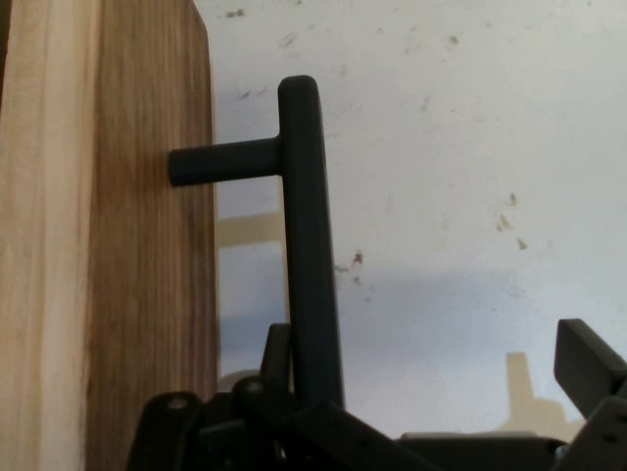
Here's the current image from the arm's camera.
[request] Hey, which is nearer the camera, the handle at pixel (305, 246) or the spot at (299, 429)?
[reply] spot at (299, 429)
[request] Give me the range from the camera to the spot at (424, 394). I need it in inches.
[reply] 9.4
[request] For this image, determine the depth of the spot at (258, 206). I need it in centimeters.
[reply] 27.8
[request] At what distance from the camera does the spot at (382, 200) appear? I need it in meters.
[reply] 0.268
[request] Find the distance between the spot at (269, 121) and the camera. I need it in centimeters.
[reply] 29.2
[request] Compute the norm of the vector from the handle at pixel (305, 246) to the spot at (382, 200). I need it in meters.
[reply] 0.093
